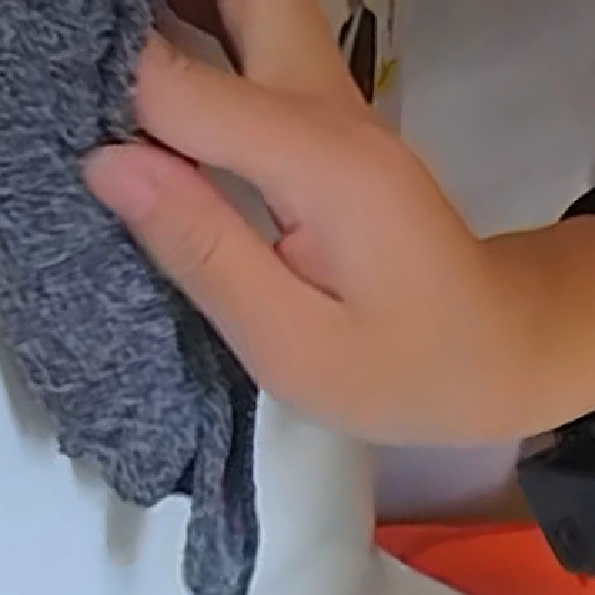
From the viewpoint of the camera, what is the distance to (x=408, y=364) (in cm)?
21.8

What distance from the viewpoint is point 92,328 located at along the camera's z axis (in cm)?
22.3

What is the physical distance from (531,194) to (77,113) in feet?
1.40

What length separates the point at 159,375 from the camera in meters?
0.23

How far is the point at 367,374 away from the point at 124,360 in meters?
0.05

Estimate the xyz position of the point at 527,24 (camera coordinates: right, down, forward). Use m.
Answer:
(0.113, -0.134, 0.545)

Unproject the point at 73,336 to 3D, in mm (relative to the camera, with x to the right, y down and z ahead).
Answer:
(-44, 8, 224)

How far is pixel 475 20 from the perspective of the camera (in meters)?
0.54

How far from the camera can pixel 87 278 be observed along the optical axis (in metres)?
0.21

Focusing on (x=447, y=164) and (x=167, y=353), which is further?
(x=447, y=164)

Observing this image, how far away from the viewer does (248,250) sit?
21.0 cm

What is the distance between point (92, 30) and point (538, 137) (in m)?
0.42

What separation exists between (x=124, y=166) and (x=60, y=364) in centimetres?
4.6

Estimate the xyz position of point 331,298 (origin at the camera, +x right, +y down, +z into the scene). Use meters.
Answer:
(0.007, 0.000, 0.213)

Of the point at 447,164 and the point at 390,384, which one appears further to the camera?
the point at 447,164

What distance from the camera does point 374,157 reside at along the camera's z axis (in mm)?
207

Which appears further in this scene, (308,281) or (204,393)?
(204,393)

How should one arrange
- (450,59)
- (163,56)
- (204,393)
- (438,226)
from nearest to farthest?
(163,56)
(438,226)
(204,393)
(450,59)

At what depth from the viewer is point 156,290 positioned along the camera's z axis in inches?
8.75

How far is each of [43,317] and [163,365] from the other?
2.7 centimetres

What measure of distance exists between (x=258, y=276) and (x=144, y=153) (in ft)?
0.10

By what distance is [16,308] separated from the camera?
219mm

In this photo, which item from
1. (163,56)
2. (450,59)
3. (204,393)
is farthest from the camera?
(450,59)
